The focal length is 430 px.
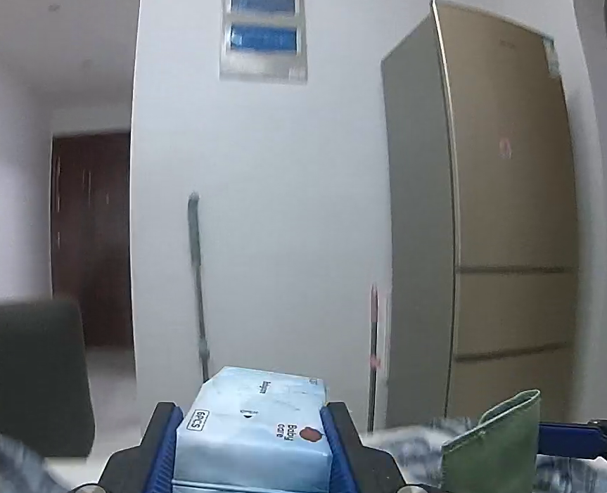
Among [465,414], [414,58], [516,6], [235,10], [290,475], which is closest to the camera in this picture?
[290,475]

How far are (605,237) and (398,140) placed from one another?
2.950ft

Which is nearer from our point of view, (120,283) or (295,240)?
(295,240)

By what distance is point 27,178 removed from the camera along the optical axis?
3.189 meters

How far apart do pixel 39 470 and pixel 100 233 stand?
12.907ft

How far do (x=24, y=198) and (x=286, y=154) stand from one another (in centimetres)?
277.4

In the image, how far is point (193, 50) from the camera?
58.40 inches

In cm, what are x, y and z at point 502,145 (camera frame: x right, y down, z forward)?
(60.2, -31.6, 118.5)

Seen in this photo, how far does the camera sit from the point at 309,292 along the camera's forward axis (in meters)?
1.573

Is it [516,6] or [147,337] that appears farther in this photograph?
[516,6]

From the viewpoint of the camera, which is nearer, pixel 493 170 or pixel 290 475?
pixel 290 475

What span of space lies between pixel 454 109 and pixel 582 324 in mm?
1014

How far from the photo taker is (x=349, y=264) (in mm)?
1610

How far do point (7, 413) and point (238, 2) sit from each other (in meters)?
1.630

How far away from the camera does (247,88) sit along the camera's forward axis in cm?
153.2

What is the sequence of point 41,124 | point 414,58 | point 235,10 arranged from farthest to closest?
point 41,124, point 235,10, point 414,58

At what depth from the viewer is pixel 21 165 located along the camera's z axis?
9.960 feet

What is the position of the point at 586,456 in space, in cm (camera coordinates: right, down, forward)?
(15.2, 10.0, 16.9)

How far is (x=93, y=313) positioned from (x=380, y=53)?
3.487m

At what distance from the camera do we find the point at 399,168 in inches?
60.48

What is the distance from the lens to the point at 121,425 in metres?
2.367

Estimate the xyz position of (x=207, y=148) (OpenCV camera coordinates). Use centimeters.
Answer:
(-33.4, -35.5, 149.8)

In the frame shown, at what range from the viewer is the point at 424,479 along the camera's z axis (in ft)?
1.515
